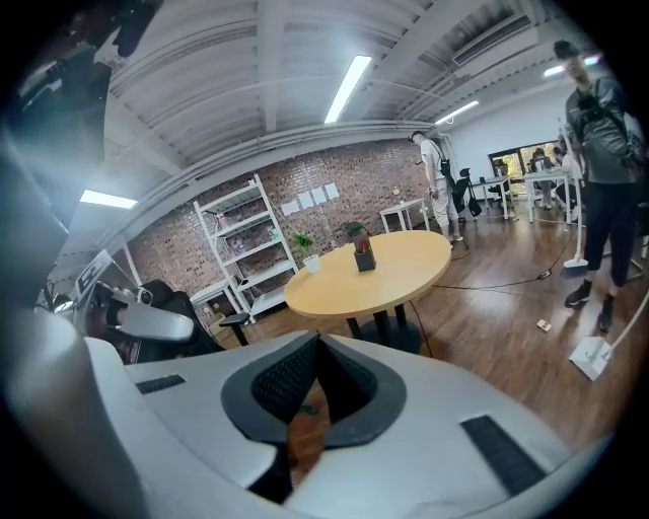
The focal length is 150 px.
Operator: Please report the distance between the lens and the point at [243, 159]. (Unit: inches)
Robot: ~90.8 in
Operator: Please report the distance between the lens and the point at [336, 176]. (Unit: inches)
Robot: ~109.3 in
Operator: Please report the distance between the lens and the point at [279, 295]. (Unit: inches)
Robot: ~96.2 in
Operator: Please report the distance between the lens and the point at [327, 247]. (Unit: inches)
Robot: ~115.1 in
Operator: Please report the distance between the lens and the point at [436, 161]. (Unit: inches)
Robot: ~61.7 in
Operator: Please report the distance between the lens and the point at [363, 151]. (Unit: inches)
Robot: ~112.4 in
